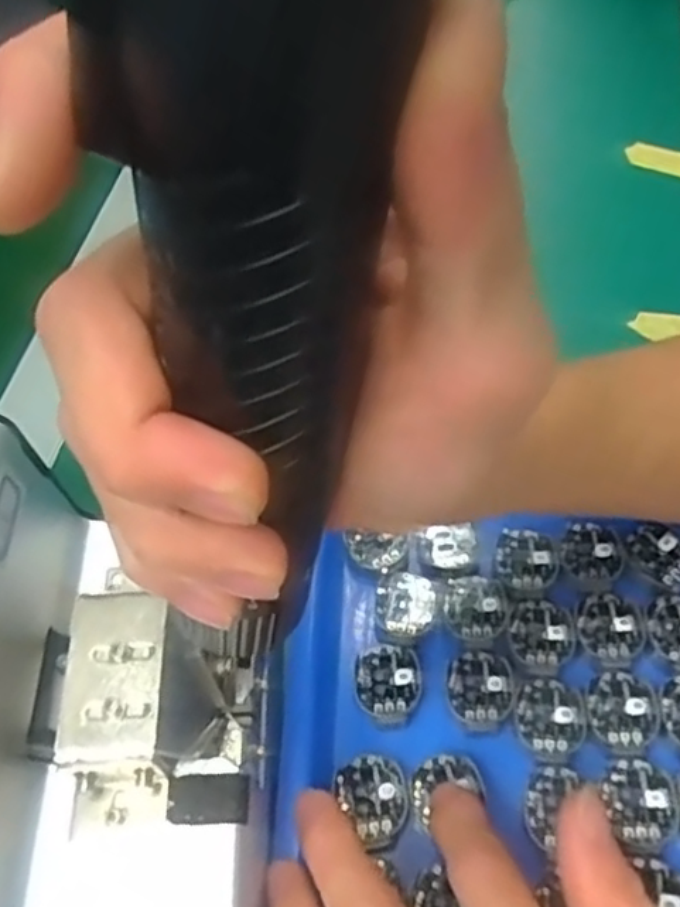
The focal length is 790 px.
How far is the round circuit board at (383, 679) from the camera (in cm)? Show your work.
Edges: (388, 643), (388, 724)
Physical span ≈ 3.0 cm
Apparent span = 724 - 643 = 81 px
Depth = focal length * physical span / apparent span = 790 * 3.0 / 81 = 29.3 cm
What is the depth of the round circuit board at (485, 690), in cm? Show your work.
Edges: (481, 650), (481, 731)
Physical span ≈ 2.9 cm
Apparent span = 731 - 650 = 81 px
Depth = focal length * physical span / apparent span = 790 * 2.9 / 81 = 28.3 cm
